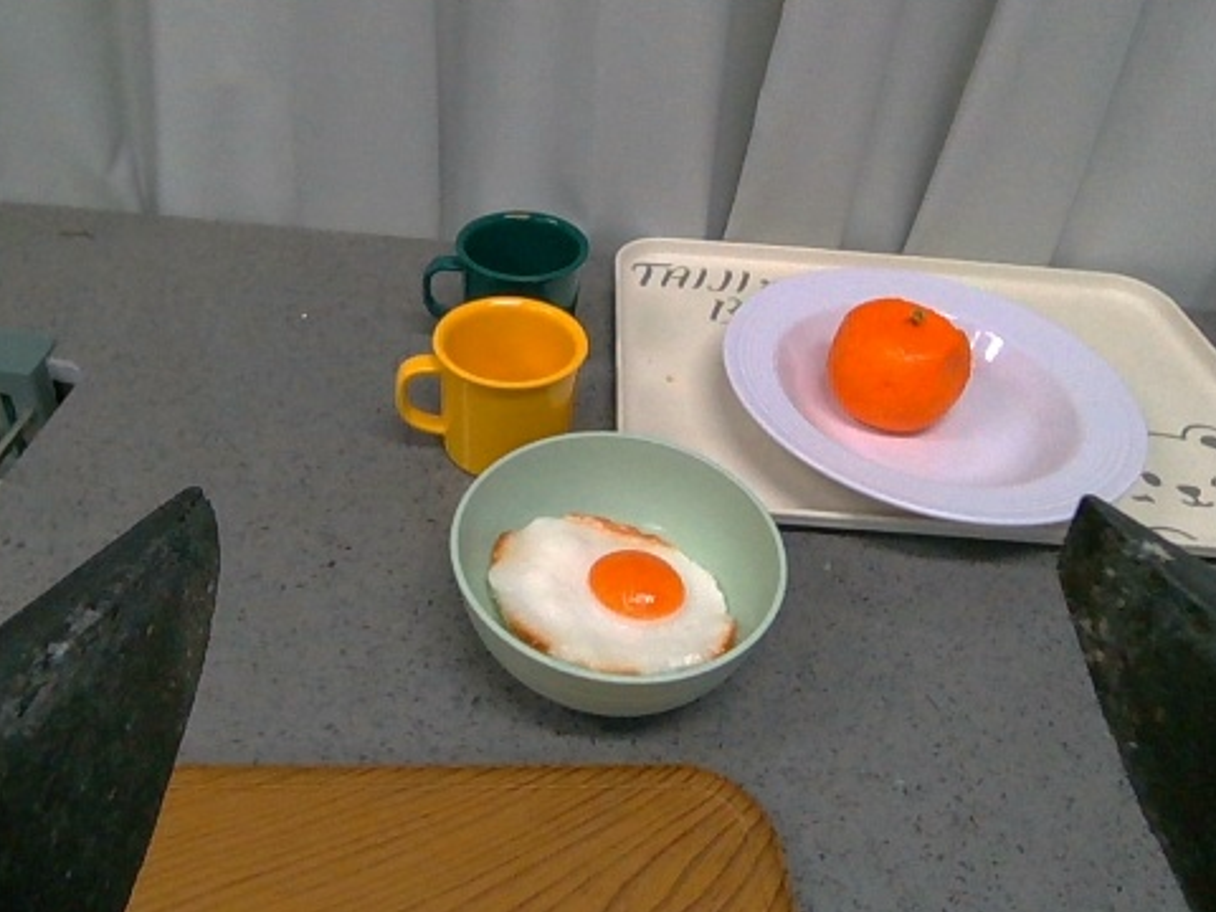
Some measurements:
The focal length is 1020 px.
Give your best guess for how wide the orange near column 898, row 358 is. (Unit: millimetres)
To fit around the orange near column 898, row 358, the fingers should spread 73 mm.
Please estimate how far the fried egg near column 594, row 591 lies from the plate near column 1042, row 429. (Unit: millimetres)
In the real scene, the fried egg near column 594, row 591 and the plate near column 1042, row 429 are separated by 306 mm, point to point.
